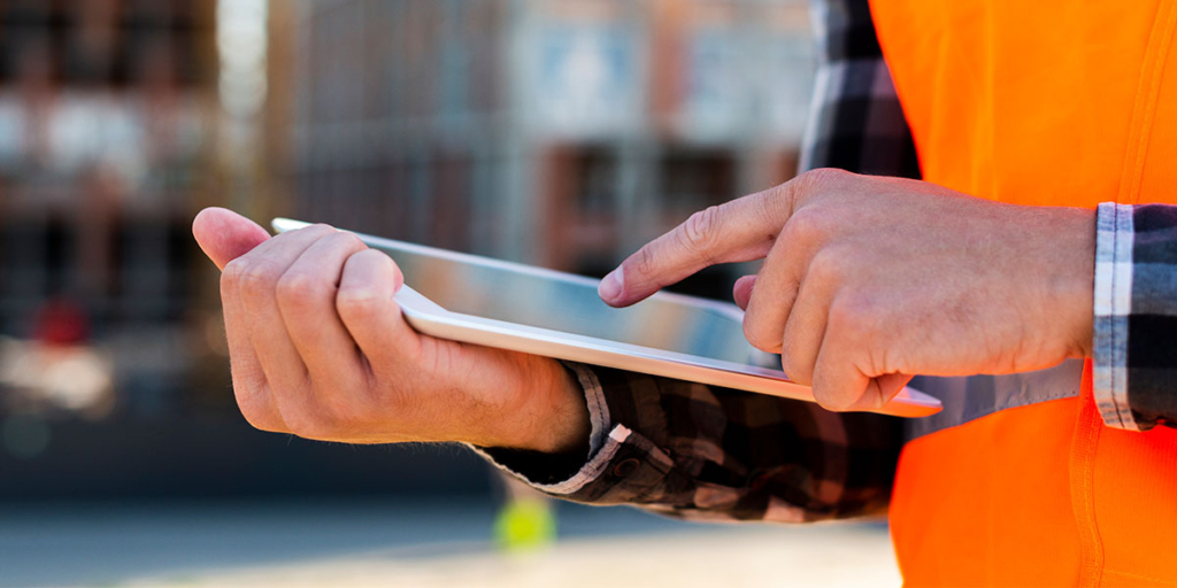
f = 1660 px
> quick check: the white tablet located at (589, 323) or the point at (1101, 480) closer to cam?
That would be the point at (1101, 480).
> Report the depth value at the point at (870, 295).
It's roughly 0.457 m from the lens.
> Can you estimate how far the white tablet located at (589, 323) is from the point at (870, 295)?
Estimated: 0.132 m.
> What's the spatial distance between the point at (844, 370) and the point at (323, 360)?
Roughly 0.149 m.
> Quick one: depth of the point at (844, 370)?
The point at (844, 370) sits about 0.467 m away.
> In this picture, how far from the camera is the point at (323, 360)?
Depth: 0.479 m.
